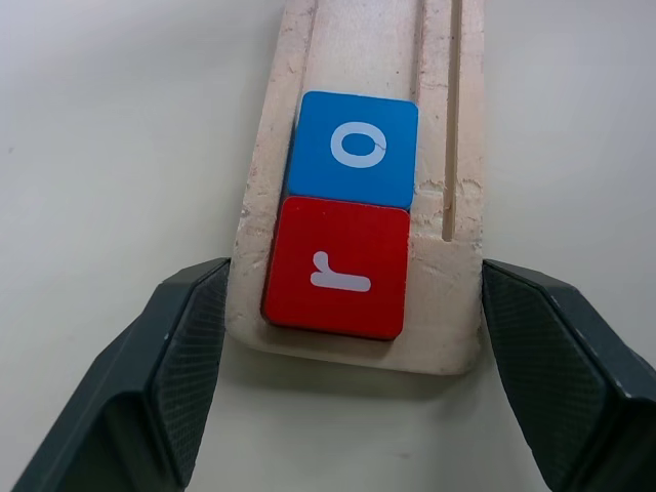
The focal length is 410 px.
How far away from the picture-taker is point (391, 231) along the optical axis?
94 mm

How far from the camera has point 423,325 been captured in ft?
0.303

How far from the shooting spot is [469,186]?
0.345ft

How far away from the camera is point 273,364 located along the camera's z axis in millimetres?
102

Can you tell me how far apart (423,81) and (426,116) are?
13mm

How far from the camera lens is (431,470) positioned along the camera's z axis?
9.0cm

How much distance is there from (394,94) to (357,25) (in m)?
0.030

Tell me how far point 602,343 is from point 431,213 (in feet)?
0.164

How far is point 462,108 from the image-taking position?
11.4 centimetres

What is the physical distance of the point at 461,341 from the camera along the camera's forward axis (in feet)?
0.302

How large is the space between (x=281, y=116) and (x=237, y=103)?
0.030m

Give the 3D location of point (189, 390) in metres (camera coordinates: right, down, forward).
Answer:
(-0.024, 0.024, 0.069)

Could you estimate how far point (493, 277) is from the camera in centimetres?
9.7

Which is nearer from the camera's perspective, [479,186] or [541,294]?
[541,294]

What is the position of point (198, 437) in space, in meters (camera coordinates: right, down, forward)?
(-0.024, 0.035, 0.075)

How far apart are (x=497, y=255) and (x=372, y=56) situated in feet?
0.229

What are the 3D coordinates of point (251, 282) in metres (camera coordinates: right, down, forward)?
(-0.018, 0.008, 0.096)

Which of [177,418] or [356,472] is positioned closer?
[177,418]

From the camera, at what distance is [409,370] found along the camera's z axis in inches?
3.54

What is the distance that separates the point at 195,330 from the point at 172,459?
0.021 meters

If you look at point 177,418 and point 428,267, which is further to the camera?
point 428,267
